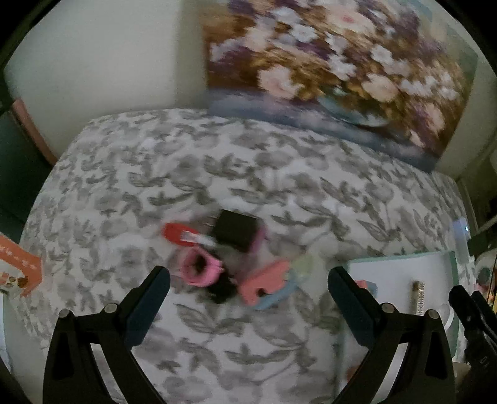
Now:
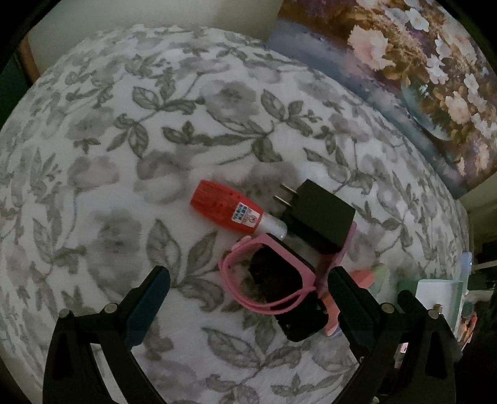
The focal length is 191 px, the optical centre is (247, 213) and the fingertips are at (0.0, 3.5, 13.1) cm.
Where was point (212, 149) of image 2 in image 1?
[173, 205]
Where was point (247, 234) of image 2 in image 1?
[191, 247]
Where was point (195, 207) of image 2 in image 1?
[166, 237]
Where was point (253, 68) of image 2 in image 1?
[198, 140]
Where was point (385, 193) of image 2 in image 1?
[305, 199]
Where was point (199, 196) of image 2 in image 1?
[166, 232]
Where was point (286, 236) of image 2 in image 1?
[218, 246]
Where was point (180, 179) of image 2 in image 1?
[158, 224]
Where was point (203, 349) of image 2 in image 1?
[176, 318]
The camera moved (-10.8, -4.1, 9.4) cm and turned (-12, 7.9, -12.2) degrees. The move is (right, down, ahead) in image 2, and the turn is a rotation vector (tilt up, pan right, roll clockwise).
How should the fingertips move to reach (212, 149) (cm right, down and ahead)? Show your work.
Same point in image 1: (173, 205)
Lens distortion: small
Corrected for the turn = (173, 205) rotated by (12, -7.9, 12.2) degrees = (145, 142)
Disparity in x = 145 − 212 = -67 px
Pixels from centre = 145 − 247 = -102 px
Depth = (focal length × move right − pixels from centre × move ahead) ÷ disparity = (191 × (-10.8) − (-102) × 9.4) ÷ (-67) = (-2062.8 − (-958.8)) ÷ (-67) = -1104 ÷ (-67) = 16.5 cm
Right of the camera ≈ -3.2 cm
Down from the camera ≈ -5.8 cm
From the fingertips = (right, down, depth) − fingertips = (-3.2, -5.8, 16.5) − (0.0, 3.5, 13.1) = (-3.2, -9.3, 3.4) cm
Would closing now pinch that exact spot? no
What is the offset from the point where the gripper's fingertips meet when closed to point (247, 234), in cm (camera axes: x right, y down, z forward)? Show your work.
Same point in image 1: (191, 247)
Lens distortion: small
Corrected for the turn = (191, 247) rotated by (12, -7.9, 12.2) degrees = (160, 192)
Disparity in x = 160 − 247 = -87 px
Pixels from centre = 160 − 247 = -87 px
Depth = (focal length × move right − pixels from centre × move ahead) ÷ disparity = (191 × (-10.8) − (-87) × 9.4) ÷ (-87) = (-2062.8 − (-817.8)) ÷ (-87) = -1245 ÷ (-87) = 14.3 cm
Right of the camera = (x − centre x) × depth ÷ focal length = (247 − 247) × 14.3 ÷ 191 = 0.0 cm
Down from the camera = (y − centre y) × depth ÷ focal length = (234 − 213) × 14.3 ÷ 191 = 1.6 cm
From the fingertips = (right, down, depth) − fingertips = (0.0, 1.6, 14.3) − (0.0, 3.5, 13.1) = (0.0, -1.9, 1.2) cm
Would closing now pinch that exact spot? no
